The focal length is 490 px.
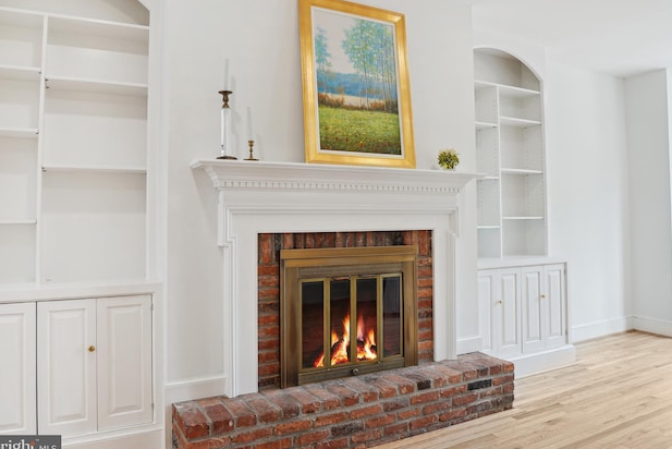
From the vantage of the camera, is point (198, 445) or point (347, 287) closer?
point (198, 445)

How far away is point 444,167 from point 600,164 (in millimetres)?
2853

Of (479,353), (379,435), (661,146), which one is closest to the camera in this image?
(379,435)

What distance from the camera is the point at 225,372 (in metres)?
2.70

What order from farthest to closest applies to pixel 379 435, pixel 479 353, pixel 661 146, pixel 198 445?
1. pixel 661 146
2. pixel 479 353
3. pixel 379 435
4. pixel 198 445

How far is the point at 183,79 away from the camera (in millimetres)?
2654

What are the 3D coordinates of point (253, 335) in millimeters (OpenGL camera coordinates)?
(-461, -616, -2729)

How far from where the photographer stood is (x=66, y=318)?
2.55 meters

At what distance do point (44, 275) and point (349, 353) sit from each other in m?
1.85

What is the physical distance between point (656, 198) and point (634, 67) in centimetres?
140

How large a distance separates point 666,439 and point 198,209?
9.55ft

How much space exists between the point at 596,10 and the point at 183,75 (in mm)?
3095

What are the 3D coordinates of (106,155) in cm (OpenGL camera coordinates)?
(-139, 42, -297)

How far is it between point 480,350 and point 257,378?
1.72 metres

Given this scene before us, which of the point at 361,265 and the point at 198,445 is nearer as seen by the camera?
the point at 198,445

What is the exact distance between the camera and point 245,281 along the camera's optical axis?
2719 mm

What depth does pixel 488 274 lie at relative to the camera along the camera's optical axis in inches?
149

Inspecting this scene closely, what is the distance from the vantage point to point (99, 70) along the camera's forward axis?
2.97m

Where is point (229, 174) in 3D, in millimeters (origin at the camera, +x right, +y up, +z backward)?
(-563, 261, -2591)

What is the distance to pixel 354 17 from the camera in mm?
3096

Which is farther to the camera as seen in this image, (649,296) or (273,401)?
(649,296)

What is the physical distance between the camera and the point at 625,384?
371cm

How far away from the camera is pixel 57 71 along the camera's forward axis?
9.42 ft
